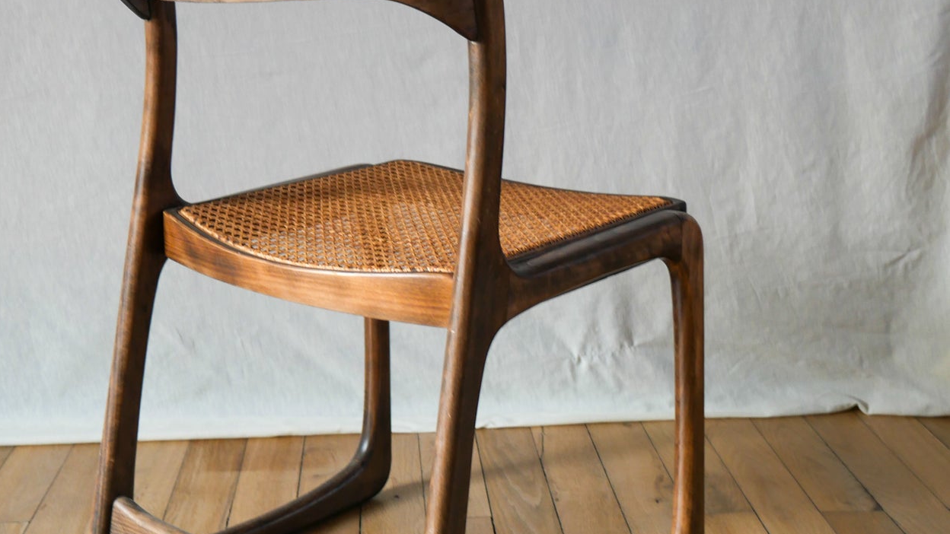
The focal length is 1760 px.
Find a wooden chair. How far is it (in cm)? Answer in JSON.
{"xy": [365, 248], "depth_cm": 159.0}
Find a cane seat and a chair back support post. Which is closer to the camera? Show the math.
Cane seat: at (400, 220), depth ≈ 168.3 cm
Chair back support post: at (463, 386), depth ≈ 149.4 cm
Compare the depths: 149.4 < 168.3
Answer: chair back support post
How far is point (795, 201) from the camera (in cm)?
231.5
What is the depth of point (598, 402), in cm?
233.2
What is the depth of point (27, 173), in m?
2.266
